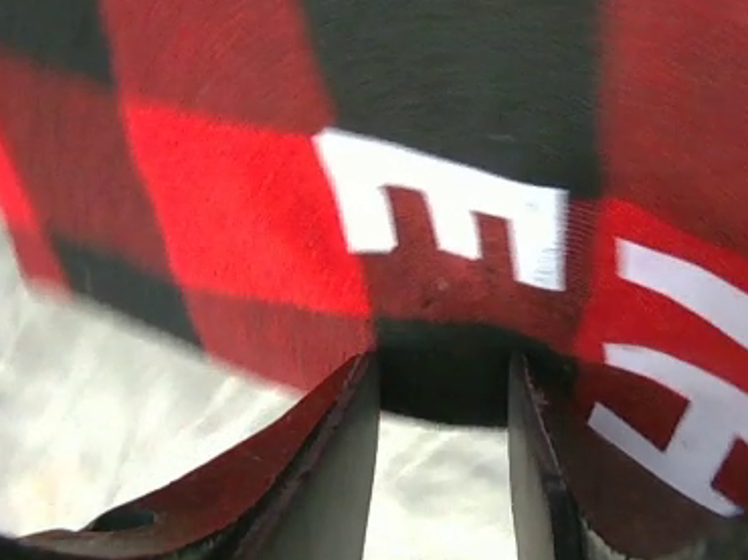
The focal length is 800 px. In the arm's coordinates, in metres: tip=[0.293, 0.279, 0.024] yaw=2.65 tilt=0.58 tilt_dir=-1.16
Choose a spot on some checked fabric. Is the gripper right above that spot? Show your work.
Checked fabric: at (688, 98)
Going straight down, the gripper lands at: (451, 362)
Error right in the picture ≈ 0.038 m
Error up in the picture ≈ 0.058 m
Picture right, in the arm's axes = (cos(yaw), sin(yaw)) = (cos(2.65), sin(2.65)) = (-0.882, 0.472)
Picture up, in the arm's axes = (-sin(yaw), cos(yaw)) = (-0.472, -0.882)
Move = error right * picture right + error up * picture up = 0.038 * (-0.882, 0.472) + 0.058 * (-0.472, -0.882) = (-0.061, -0.033) m
New position = tip + move = (0.293, 0.279) + (-0.061, -0.033) = (0.232, 0.246) m
Length of the move = sqrt((-0.061)^2 + (-0.033)^2) = 0.069 m
Lined up (within 0.02 m)? 0.069 >= 0.02, so no
